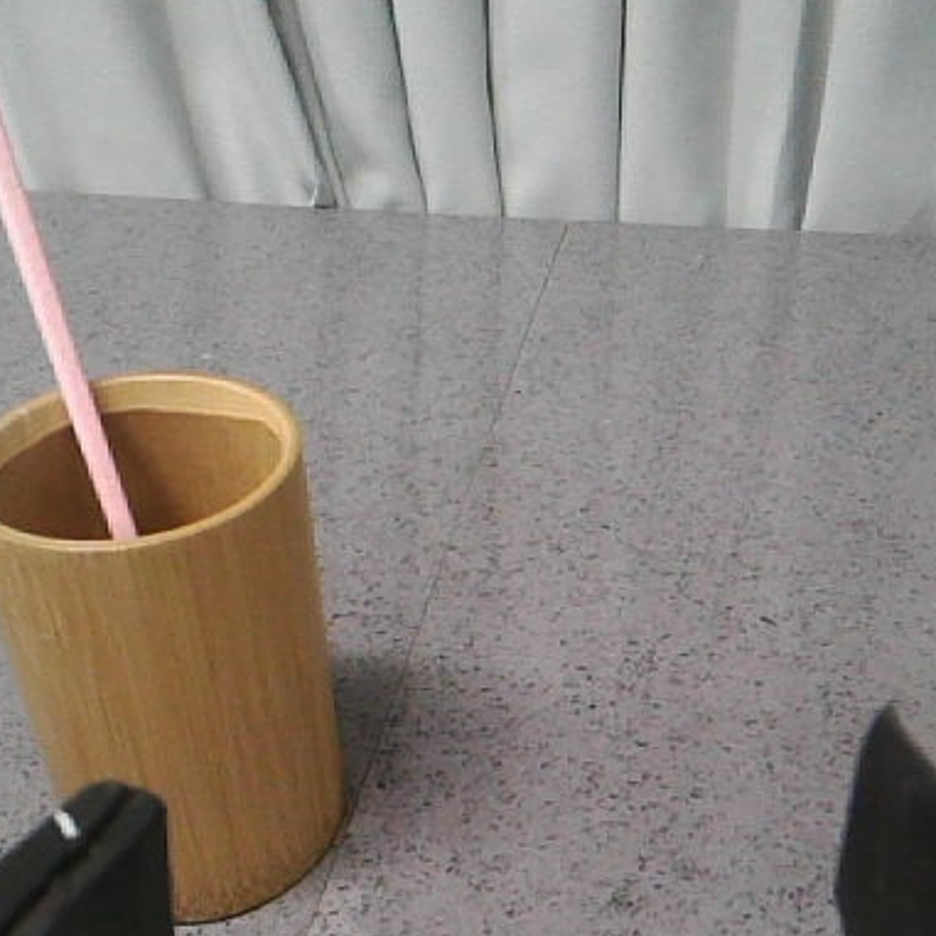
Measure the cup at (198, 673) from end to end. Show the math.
Physical size ≈ 15.0 cm
Edges: (99, 382), (274, 896)
Size in the image = √((274 − 99)² + (896 − 382)²) = 543 px
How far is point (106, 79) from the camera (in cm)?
75.0
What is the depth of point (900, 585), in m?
0.450
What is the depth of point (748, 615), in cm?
43.9
